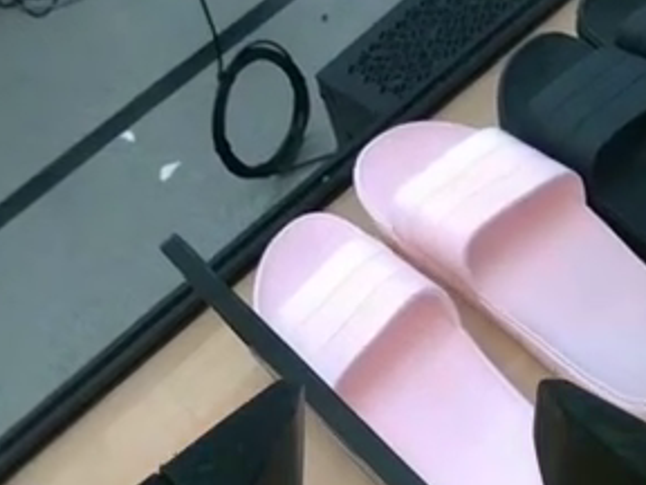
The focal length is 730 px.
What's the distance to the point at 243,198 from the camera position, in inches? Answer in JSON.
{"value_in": 65.0}
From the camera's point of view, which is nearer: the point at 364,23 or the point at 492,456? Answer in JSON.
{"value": "point at 492,456"}
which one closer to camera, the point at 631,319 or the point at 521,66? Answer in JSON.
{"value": "point at 631,319"}
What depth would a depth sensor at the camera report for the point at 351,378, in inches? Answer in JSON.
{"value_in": 15.6}
